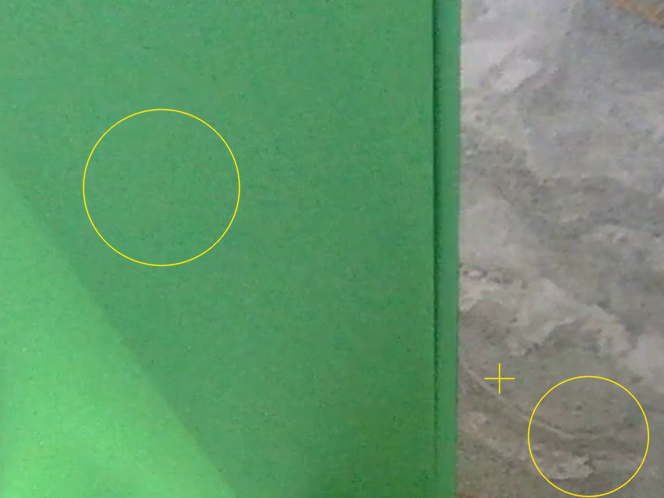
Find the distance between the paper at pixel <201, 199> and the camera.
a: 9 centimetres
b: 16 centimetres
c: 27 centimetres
a: 9 centimetres
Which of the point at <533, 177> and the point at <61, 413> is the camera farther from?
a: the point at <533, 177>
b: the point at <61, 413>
b: the point at <61, 413>
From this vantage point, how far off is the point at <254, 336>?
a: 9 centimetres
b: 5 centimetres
a: 9 centimetres
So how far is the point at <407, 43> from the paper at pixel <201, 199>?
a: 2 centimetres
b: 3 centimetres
b: 3 centimetres
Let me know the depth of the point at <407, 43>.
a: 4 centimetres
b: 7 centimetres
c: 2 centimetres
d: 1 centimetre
b: 7 centimetres
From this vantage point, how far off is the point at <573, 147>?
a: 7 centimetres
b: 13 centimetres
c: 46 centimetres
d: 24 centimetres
a: 7 centimetres
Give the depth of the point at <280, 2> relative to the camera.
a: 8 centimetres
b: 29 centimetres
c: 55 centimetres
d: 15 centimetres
a: 8 centimetres
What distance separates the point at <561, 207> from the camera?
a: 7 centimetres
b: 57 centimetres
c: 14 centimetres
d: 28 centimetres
a: 7 centimetres
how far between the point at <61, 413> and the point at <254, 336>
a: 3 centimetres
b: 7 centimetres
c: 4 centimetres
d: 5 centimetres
d: 5 centimetres
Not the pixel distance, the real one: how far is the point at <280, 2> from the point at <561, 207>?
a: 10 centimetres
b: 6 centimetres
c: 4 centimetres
c: 4 centimetres
